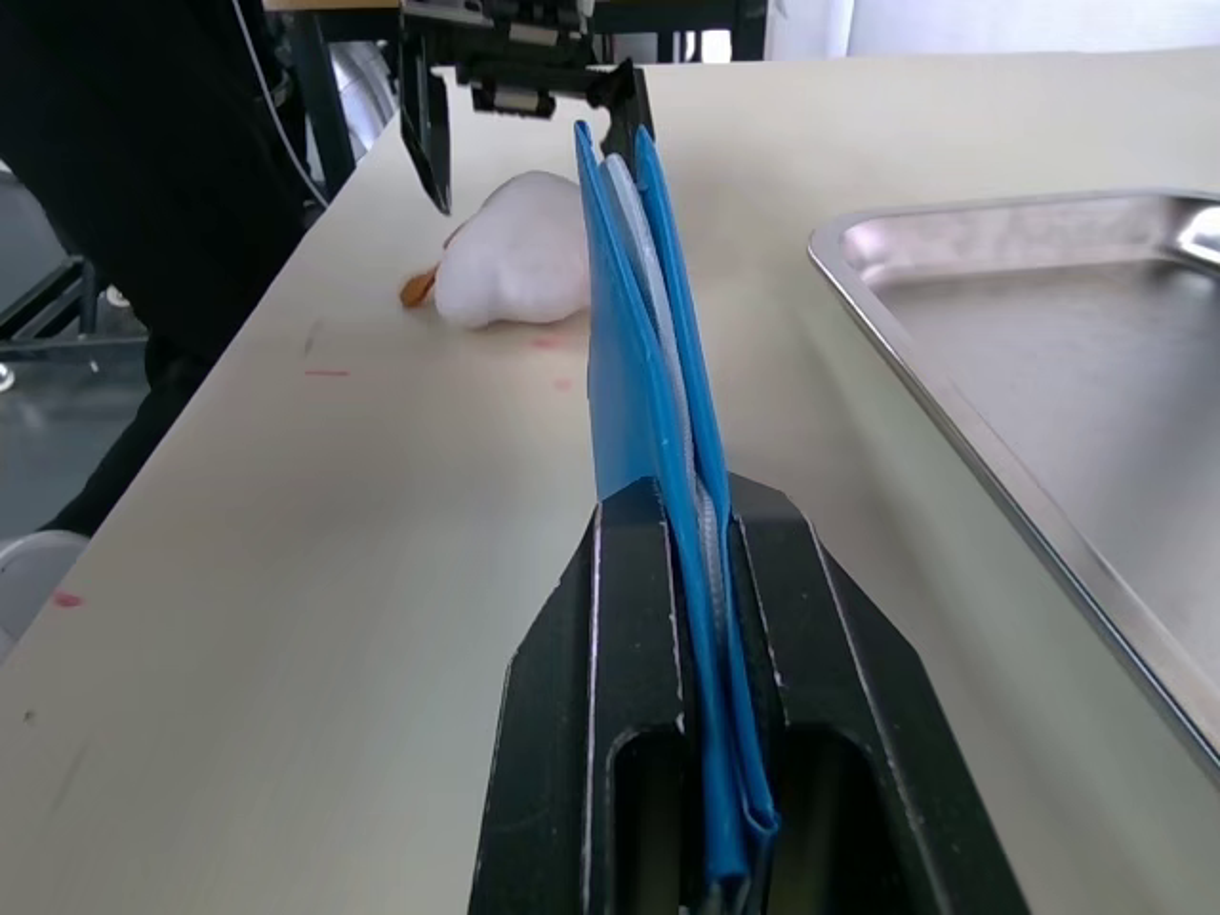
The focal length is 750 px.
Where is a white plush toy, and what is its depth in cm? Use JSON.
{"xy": [515, 265], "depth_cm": 28.2}
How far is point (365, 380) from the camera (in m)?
0.280
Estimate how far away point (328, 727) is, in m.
0.161
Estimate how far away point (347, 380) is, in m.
0.280
